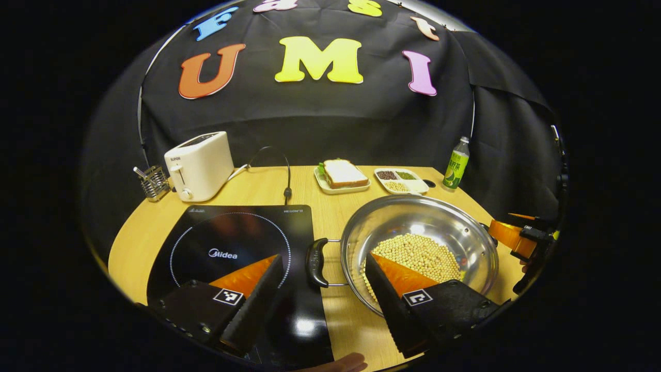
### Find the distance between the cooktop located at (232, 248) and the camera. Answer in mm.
It's about 188 mm away.

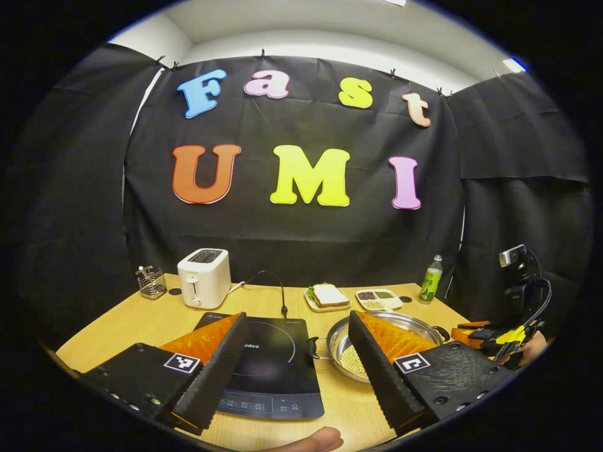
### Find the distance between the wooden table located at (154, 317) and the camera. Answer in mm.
It's about 391 mm away.

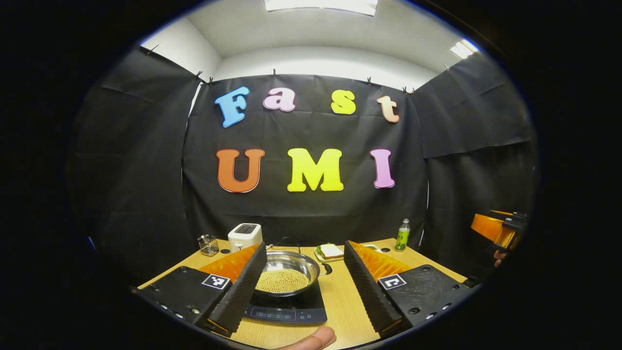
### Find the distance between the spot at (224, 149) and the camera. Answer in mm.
It's about 880 mm away.

